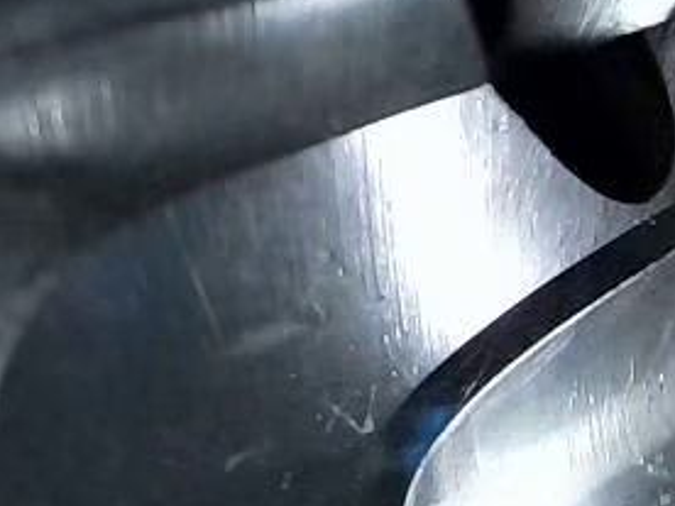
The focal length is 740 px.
[request] depth check: the point at column 50, row 323 beyond the point at column 641, row 272?
[1] No
[2] Yes
[reply] [1]
[request] What's the range from the camera to the point at column 539, row 25?
[1] 177mm
[2] 86mm
[3] 42mm
[reply] [2]
[request] For the log: distance between the point at column 28, row 297 and the point at column 177, row 399?
[1] 20mm
[2] 41mm
[reply] [1]
[request] What distance separates the point at column 311, row 199 from the camera?
[1] 40mm
[2] 9mm
[3] 87mm
[4] 19mm
[reply] [3]
[request] What's the depth to the point at column 28, row 297?
[1] 125mm
[2] 48mm
[3] 202mm
[4] 78mm
[reply] [4]
[request] So how far away from us is the point at column 177, row 399 in this picture?
[1] 176mm
[2] 22mm
[3] 88mm
[4] 44mm
[reply] [3]
[request] What's the range from the camera to the point at column 380, row 13?
[1] 298mm
[2] 40mm
[3] 153mm
[4] 79mm
[reply] [4]
